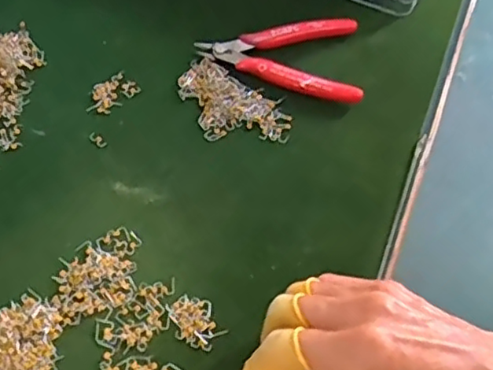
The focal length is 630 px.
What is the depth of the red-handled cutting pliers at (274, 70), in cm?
47.9
